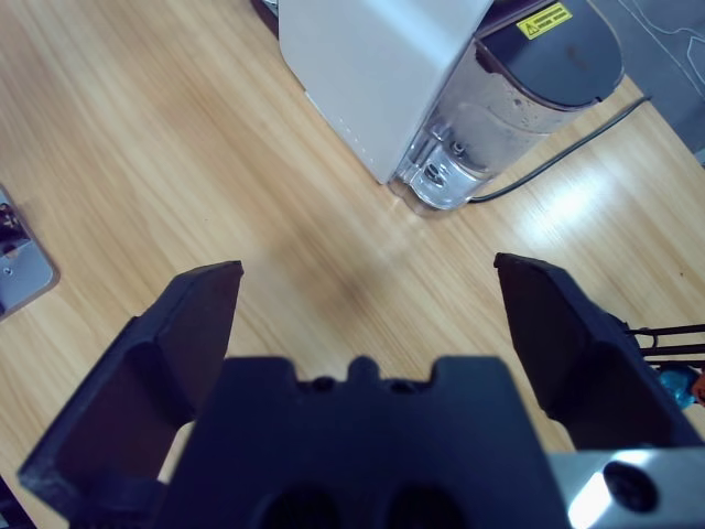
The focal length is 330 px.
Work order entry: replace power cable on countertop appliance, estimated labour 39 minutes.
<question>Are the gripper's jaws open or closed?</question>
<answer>Open</answer>
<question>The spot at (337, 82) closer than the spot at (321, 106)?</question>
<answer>yep</answer>
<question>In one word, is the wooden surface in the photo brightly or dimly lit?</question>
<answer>Brightly</answer>
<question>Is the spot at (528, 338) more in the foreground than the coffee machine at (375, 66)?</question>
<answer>yep</answer>
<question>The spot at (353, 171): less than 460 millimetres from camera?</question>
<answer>yep</answer>
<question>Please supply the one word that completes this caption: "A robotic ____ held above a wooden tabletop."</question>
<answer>Gripper</answer>
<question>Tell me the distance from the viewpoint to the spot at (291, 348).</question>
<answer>279 millimetres</answer>
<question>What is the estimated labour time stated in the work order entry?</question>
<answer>The estimated labour time is 39 minutes.</answer>
